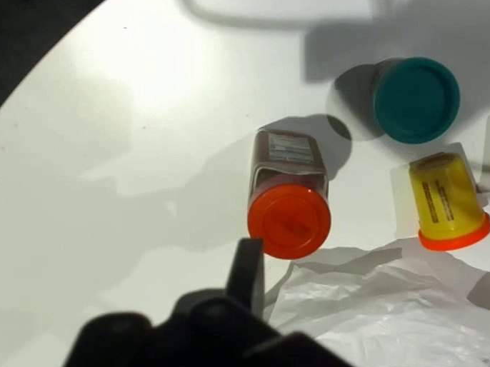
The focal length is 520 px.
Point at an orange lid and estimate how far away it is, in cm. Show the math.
Pixel: (287, 212)
Opposite edges: (248, 221), (330, 221)
Apparent size = 330 - 248 = 82 px
Real size: about 4.2 cm
Depth = focal length * real size / apparent size = 520 * 4.2 / 82 = 26.6 cm
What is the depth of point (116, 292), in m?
0.41
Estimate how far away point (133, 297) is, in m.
0.41
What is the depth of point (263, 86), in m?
0.35
